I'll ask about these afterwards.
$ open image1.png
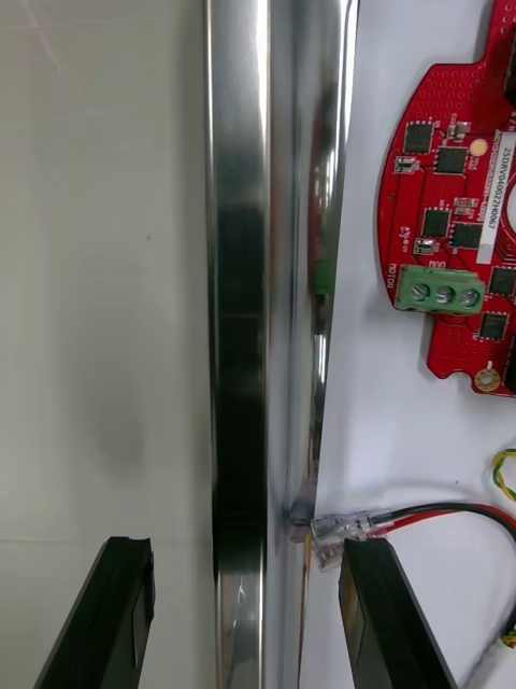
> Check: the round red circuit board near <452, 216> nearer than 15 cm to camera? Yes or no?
yes
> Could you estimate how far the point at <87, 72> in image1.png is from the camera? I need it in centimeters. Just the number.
9.5
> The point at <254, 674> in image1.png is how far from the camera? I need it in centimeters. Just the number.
9.7
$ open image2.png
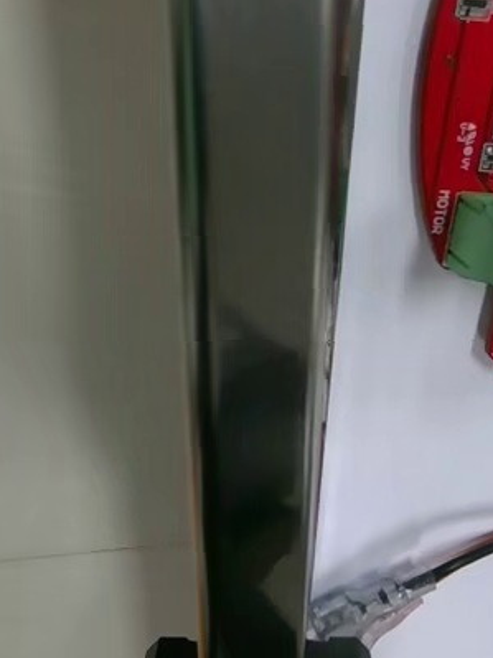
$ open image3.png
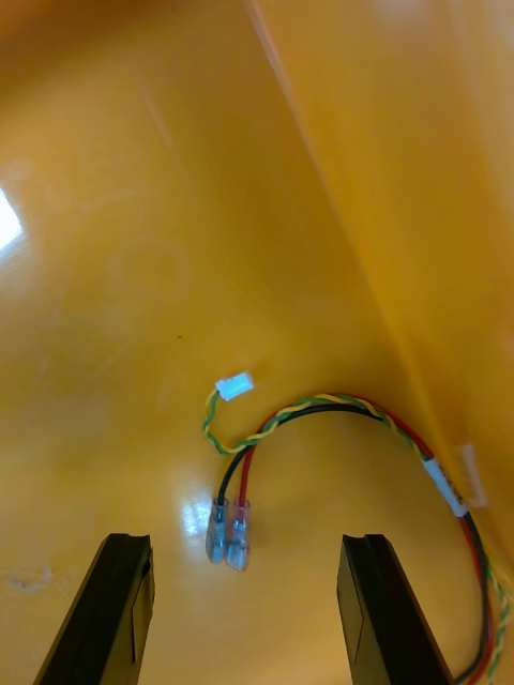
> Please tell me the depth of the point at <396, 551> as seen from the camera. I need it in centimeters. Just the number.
14.0
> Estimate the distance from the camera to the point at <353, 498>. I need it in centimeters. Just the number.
13.1
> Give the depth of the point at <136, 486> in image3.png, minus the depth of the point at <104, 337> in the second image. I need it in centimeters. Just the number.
2.3
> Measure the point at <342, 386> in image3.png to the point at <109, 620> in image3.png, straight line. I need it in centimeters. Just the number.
7.6
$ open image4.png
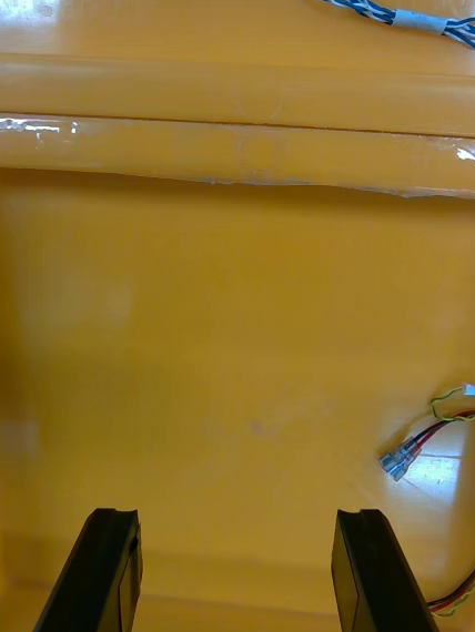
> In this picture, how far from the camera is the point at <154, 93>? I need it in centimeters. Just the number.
14.6
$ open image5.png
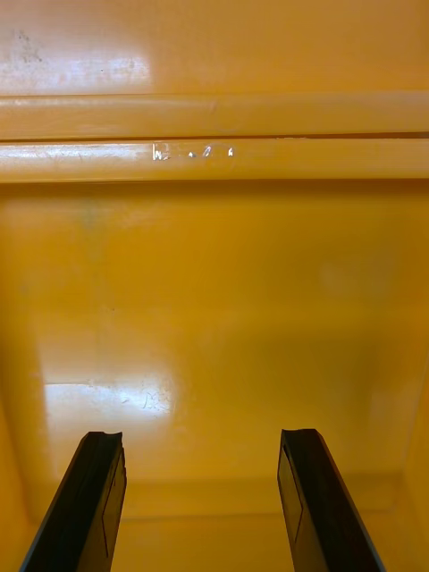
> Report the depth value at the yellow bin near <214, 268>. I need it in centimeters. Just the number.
21.8
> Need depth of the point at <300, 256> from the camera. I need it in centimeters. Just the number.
21.6
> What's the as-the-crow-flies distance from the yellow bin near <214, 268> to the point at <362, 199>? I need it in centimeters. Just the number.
9.6
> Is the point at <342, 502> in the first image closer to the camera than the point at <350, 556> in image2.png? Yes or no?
yes
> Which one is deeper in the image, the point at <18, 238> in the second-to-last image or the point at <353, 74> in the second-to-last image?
point at <18, 238> in the second-to-last image
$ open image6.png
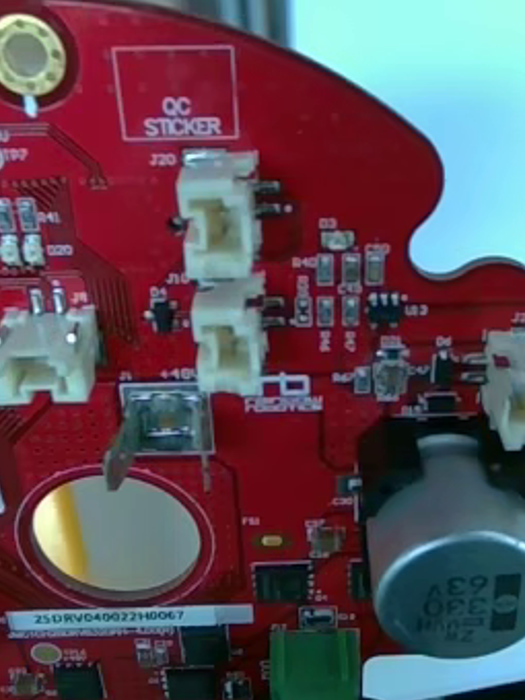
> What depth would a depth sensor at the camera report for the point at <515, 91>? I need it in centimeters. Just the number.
22.7
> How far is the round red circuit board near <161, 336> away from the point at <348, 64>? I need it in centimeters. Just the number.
15.4
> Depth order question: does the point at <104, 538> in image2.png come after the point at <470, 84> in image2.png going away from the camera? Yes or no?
yes
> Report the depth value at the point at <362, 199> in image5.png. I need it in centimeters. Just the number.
20.6
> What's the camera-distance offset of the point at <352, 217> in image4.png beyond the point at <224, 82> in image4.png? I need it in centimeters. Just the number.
4.9
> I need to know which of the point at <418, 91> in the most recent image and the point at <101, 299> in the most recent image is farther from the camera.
point at <418, 91> in the most recent image
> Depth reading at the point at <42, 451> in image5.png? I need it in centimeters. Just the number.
26.1
